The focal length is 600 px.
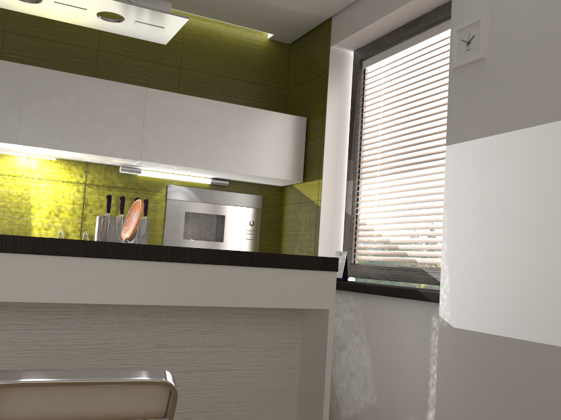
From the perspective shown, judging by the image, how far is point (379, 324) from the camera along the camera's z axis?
3.04m

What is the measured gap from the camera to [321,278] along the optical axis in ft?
7.33

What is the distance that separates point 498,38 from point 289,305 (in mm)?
1319

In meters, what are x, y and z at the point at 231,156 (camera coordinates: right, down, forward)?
(-0.30, -0.33, 3.70)

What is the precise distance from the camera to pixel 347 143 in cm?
381

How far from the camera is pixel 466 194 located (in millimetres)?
2404

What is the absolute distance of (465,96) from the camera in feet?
8.09

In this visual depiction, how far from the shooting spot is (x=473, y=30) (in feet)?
7.99

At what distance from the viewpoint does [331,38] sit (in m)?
3.79

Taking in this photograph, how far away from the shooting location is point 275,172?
3.82 m

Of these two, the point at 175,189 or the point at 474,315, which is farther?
the point at 175,189

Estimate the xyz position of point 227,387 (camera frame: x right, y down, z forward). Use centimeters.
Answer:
(-20, 67, 227)

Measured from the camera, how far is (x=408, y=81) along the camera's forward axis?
11.9 m

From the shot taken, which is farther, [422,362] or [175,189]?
[175,189]

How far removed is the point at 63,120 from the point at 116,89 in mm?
343

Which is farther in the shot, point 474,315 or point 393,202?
point 393,202

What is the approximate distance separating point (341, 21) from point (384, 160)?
27.5ft

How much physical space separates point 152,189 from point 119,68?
2.55 feet

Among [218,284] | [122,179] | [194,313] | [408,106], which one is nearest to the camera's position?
[218,284]

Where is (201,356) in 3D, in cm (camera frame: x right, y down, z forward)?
(-29, 54, 223)

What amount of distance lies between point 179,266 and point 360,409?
160 centimetres

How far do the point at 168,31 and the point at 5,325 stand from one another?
124 cm

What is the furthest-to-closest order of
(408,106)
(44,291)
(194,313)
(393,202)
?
(408,106)
(393,202)
(194,313)
(44,291)
